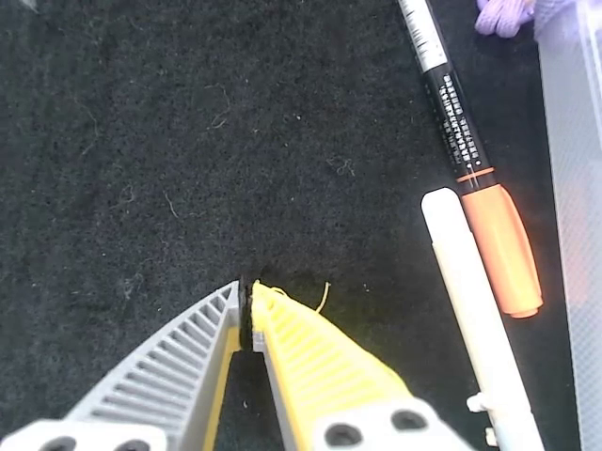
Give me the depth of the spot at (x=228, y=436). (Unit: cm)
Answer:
13.5
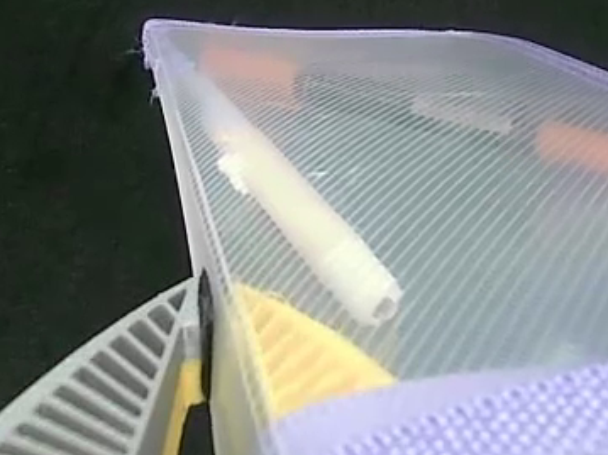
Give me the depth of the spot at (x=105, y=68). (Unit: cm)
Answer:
24.7
